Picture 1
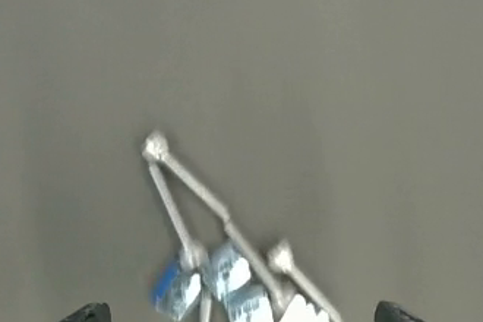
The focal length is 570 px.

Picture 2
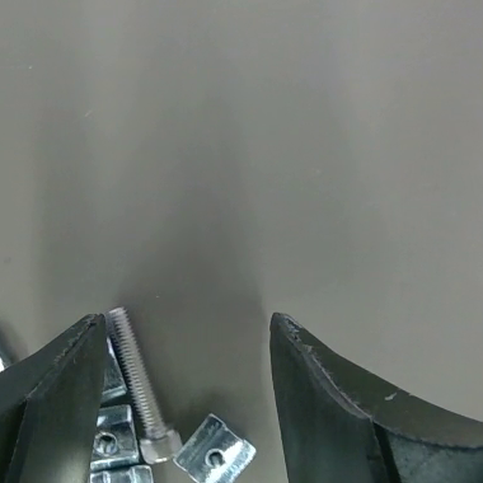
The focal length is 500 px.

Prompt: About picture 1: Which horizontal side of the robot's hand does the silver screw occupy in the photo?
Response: left

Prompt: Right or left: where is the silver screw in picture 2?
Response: left

